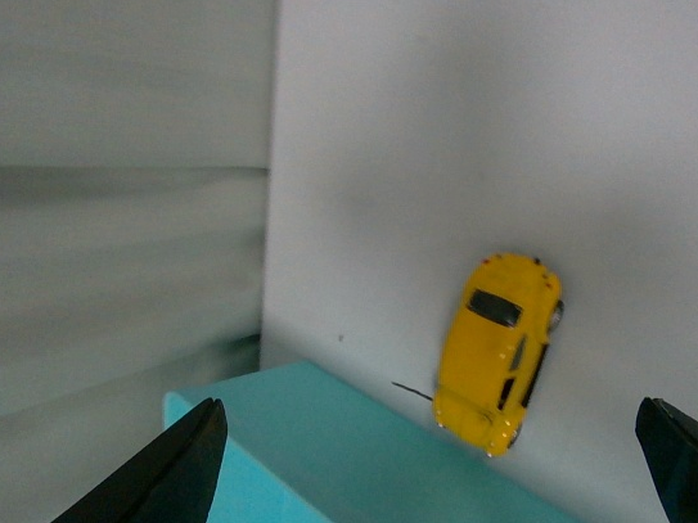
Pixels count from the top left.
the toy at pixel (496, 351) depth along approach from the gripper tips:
11.5 centimeters
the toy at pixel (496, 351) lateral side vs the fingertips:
Right
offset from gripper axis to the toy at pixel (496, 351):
Right: 4.6 centimeters, down: 7.2 centimeters
